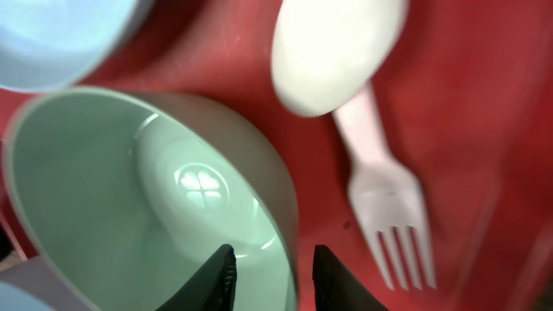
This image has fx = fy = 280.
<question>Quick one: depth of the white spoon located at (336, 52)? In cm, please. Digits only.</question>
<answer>8.2</answer>
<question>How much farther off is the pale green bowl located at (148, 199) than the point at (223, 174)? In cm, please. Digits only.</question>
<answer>2.1</answer>
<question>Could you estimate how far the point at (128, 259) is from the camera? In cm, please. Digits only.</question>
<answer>14.3</answer>
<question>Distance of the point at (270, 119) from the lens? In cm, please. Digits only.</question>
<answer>11.3</answer>
